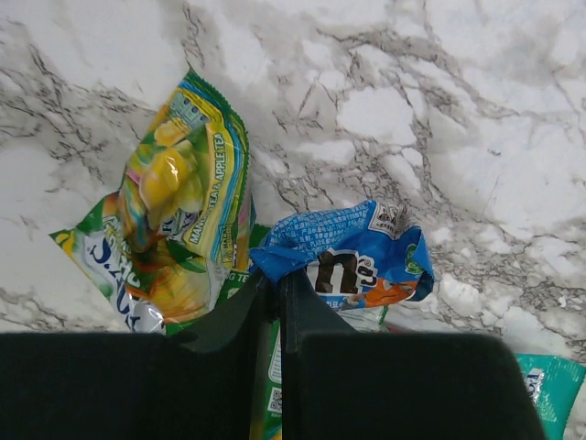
**Where in the image do you see a blue packet, and how far from the camera (in mm)?**
column 357, row 257, 147 millimetres

**camera to pixel column 442, row 269 distance pls
Report lengths in mm.**
264

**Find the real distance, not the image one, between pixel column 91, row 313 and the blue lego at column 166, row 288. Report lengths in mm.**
not visible

